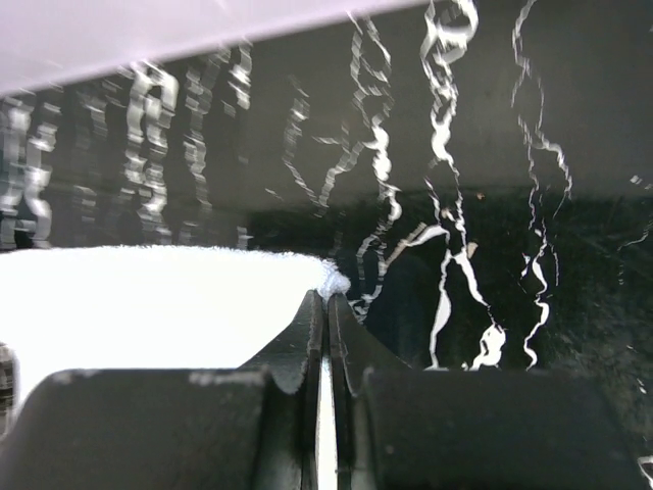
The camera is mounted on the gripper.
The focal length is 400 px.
more distant of the point at (x=532, y=385) / the point at (x=411, y=255)	the point at (x=411, y=255)
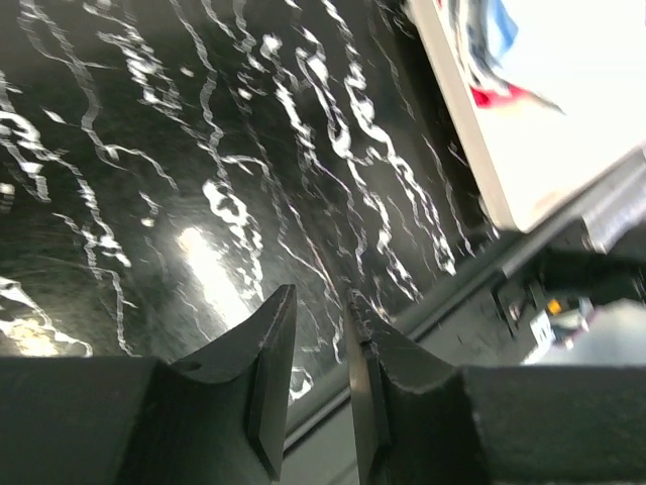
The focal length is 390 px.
more distant of the point at (x=625, y=244) / the point at (x=165, y=285)	the point at (x=625, y=244)
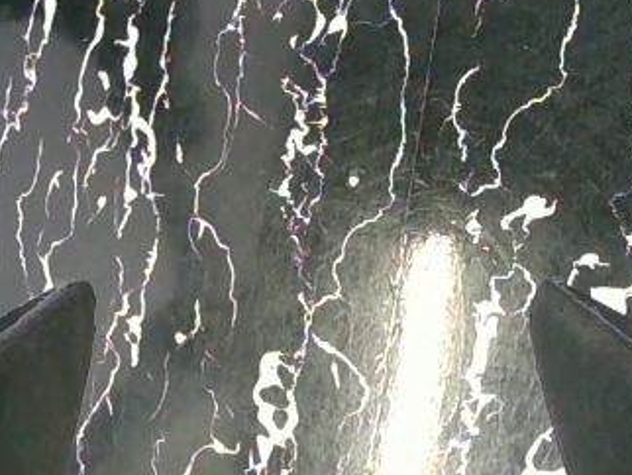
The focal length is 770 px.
more distant of the point at (x=154, y=161) / the point at (x=417, y=67)	the point at (x=154, y=161)
